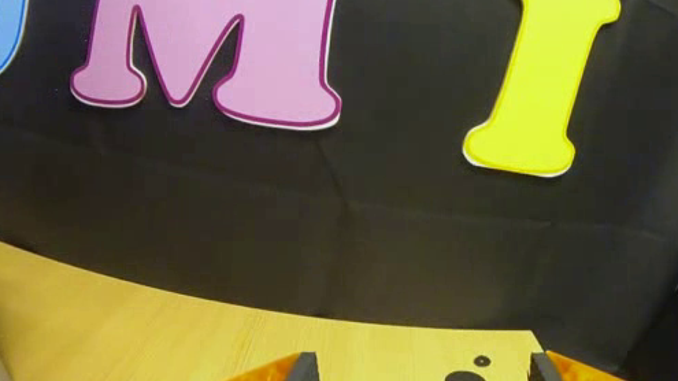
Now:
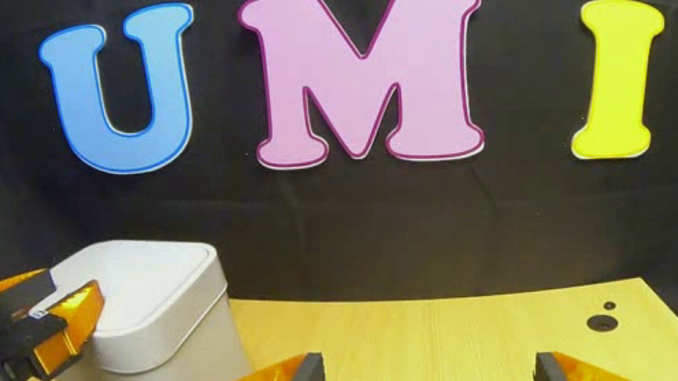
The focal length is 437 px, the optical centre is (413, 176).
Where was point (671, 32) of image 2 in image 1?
[627, 25]
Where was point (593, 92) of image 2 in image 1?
[506, 78]
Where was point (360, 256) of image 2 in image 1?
[169, 239]
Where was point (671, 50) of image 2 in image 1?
[623, 48]
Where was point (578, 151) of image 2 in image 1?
[471, 153]
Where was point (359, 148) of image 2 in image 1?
[180, 93]
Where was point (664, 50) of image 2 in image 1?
[614, 46]
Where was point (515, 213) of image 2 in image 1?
[368, 219]
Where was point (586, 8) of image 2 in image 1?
out of view
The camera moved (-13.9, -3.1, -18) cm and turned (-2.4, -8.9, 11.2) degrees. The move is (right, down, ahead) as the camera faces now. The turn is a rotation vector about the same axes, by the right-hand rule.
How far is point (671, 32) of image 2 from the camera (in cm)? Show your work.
In image 1: (627, 25)
Lens distortion: too large to triangulate
Estimated depth ≈ 64.7 cm
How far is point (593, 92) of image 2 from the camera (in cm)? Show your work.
In image 1: (506, 78)
Lens distortion: too large to triangulate
Estimated depth ≈ 67.8 cm
